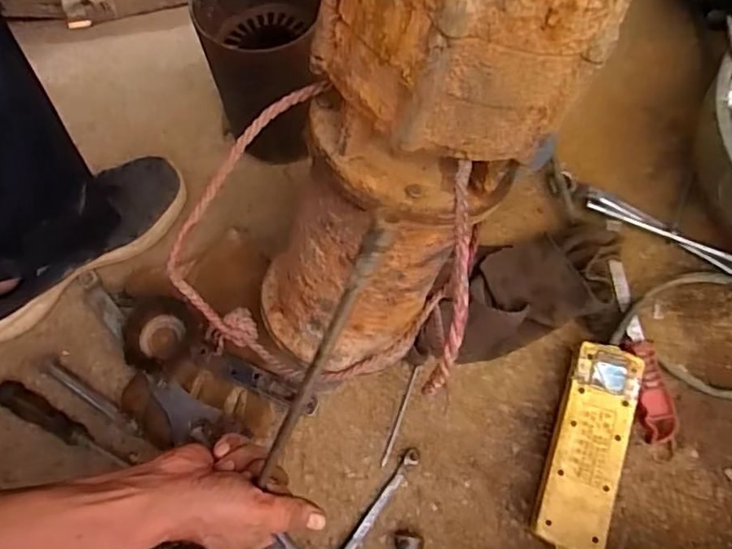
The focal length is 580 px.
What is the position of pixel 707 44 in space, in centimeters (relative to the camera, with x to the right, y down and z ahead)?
(43.4, -29.3, 74.9)

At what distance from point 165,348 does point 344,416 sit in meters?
0.19

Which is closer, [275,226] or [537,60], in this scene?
[537,60]

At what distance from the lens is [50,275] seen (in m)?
0.56

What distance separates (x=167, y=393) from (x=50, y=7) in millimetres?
597

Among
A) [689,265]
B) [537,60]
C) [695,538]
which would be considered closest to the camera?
[537,60]

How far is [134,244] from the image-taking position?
64.5cm

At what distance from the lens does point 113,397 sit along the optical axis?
60.0 centimetres

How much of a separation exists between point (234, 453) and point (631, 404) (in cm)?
36.4

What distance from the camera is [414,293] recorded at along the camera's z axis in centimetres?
47.3

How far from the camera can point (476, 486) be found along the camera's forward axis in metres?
0.56

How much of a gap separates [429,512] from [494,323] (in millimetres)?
193

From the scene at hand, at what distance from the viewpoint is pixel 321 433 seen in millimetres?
584

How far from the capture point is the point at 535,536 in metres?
0.55

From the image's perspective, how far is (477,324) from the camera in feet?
1.92

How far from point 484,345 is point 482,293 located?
55 millimetres

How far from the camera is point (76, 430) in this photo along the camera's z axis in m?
0.57

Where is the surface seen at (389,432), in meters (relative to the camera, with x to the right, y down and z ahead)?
(0.023, 0.158, 0.583)

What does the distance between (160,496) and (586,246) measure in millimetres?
444

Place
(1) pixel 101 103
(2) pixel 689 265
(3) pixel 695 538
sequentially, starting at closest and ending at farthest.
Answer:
(3) pixel 695 538 → (2) pixel 689 265 → (1) pixel 101 103

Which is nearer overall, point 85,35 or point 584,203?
point 584,203

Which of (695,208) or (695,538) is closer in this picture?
(695,538)

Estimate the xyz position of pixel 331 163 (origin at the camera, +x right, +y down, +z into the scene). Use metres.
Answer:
(-0.022, -0.071, 0.371)
